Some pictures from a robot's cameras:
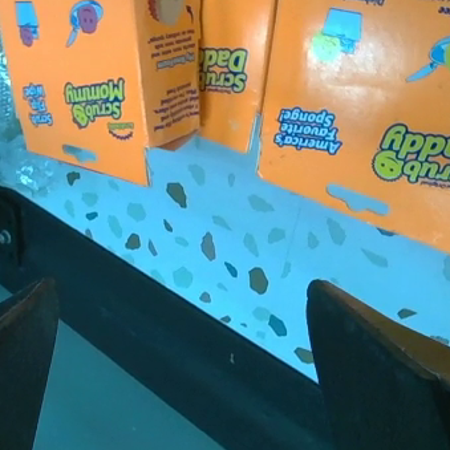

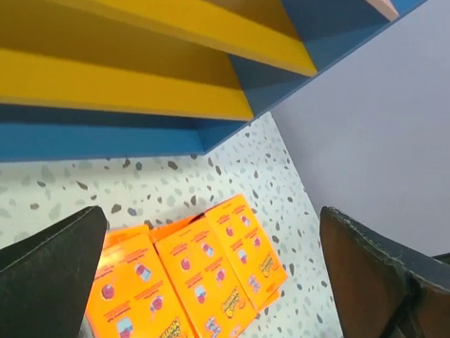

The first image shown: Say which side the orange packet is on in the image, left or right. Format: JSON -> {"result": "right"}
